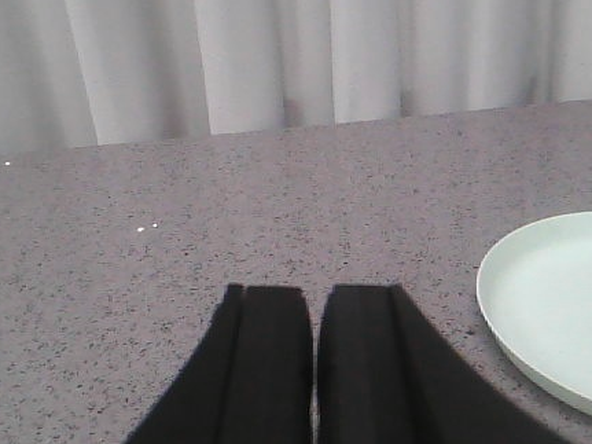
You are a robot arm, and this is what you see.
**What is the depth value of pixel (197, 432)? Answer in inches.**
3.0 inches.

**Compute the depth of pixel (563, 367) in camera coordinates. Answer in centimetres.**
35.2 centimetres.

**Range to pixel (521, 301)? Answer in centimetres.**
40.0 centimetres.

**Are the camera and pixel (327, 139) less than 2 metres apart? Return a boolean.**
True

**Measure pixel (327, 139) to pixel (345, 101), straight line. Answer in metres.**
0.052 metres.

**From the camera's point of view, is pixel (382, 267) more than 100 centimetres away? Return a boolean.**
False

